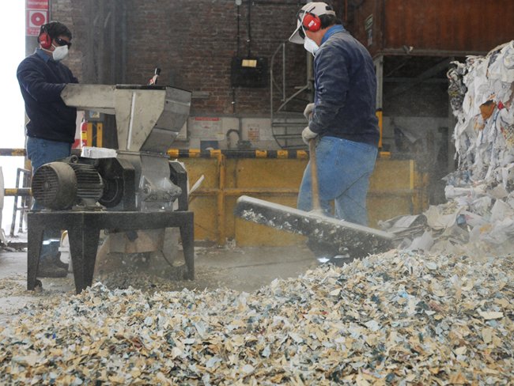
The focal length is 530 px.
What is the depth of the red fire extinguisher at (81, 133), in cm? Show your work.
Opposite edges: (84, 119), (75, 149)
True size ≈ 41.6 cm
Apparent size = √((84 − 75)² + (149 − 119)²) = 31 px
Depth = focal length × true size ÷ apparent size = 530 × 41.6 ÷ 31 = 711.2 cm
